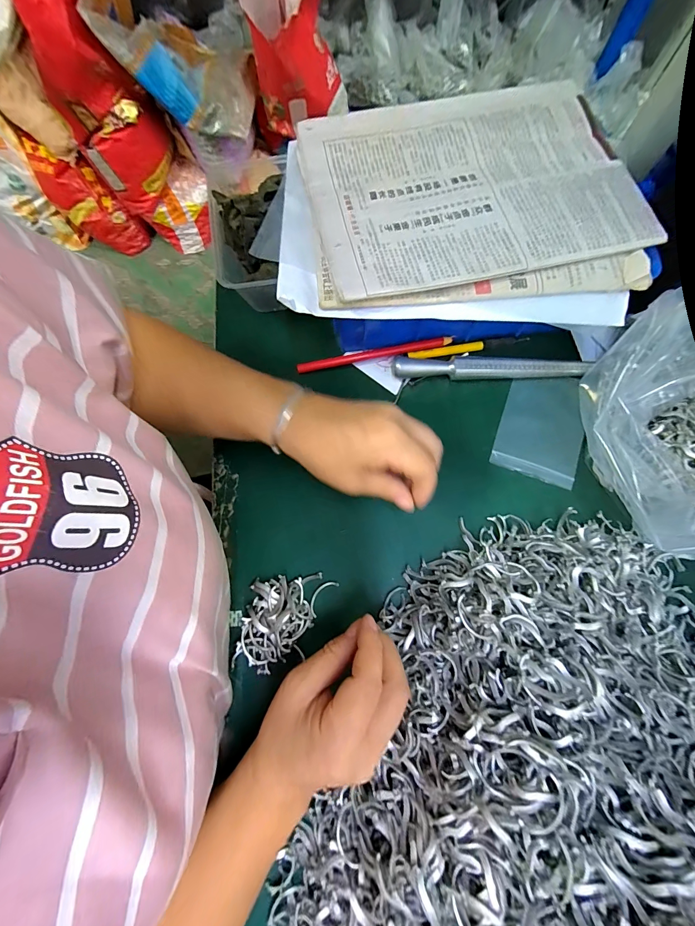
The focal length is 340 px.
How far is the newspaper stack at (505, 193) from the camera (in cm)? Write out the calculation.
Endpoints: (314, 226), (633, 179)
Real span ≈ 27.8 cm
Span in pixels = √((633 - 314)² + (226 - 179)²) = 322 px
Depth = focal length × real span / span in pixels = 340 × 27.8 / 322 = 29.4 cm
